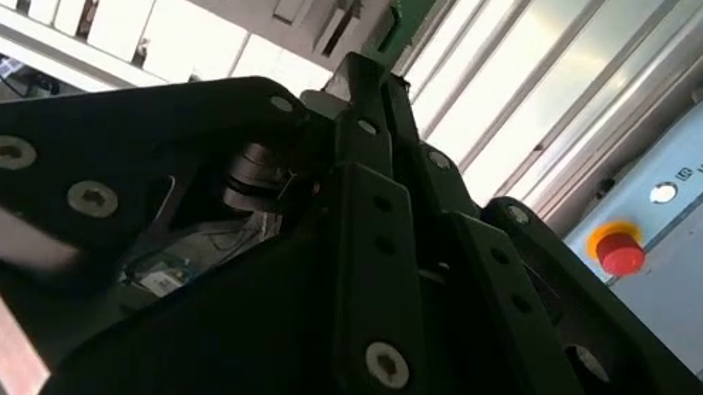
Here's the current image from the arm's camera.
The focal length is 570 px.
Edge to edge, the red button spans 3.0 cm.
